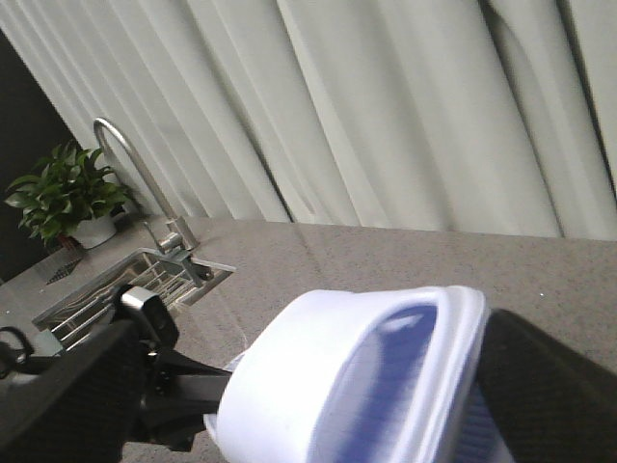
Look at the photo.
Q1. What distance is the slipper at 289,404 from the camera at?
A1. 13.7 centimetres

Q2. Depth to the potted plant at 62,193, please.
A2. 157.2 centimetres

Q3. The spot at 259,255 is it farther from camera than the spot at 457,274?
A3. Yes

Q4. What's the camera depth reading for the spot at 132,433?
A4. 9.3 centimetres

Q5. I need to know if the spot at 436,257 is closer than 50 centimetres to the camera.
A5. No

